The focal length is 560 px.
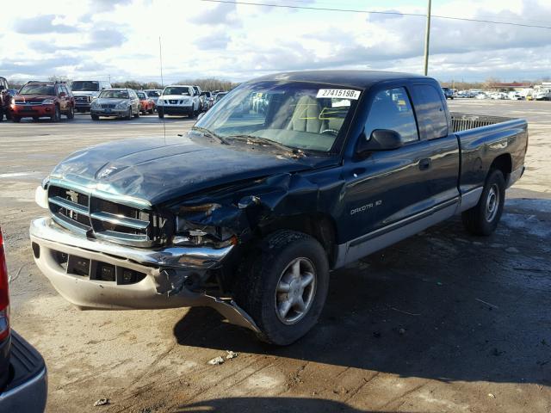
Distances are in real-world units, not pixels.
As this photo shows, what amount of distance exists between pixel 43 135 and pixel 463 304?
55.6 feet

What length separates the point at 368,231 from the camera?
445cm

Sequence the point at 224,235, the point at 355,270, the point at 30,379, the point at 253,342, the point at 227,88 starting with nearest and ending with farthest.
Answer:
the point at 30,379 < the point at 224,235 < the point at 253,342 < the point at 355,270 < the point at 227,88

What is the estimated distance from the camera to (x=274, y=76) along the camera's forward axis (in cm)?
533

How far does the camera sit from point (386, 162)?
14.9 feet

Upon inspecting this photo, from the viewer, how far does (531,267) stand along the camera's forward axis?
5.62 meters

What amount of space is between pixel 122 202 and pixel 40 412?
1.39 metres

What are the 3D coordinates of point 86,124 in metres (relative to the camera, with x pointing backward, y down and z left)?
(-24.61, -3.63, 8.33)

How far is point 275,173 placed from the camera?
373 centimetres

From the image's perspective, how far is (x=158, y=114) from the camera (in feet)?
100

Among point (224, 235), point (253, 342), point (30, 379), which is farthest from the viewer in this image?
point (253, 342)

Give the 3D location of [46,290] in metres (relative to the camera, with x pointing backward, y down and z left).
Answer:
(-4.80, 0.72, 1.97)

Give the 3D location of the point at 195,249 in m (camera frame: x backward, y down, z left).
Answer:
(-3.22, 0.25, 0.47)

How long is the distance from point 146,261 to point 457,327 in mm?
2419

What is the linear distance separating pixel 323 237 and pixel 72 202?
1.77m

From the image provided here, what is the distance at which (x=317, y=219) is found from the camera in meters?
4.02

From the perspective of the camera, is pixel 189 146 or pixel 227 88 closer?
pixel 189 146

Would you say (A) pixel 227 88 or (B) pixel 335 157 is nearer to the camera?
(B) pixel 335 157

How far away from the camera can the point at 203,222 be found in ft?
10.7

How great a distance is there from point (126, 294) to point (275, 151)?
1564mm

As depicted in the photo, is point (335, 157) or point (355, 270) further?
point (355, 270)

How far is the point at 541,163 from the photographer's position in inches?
500

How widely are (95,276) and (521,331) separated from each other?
3.07m
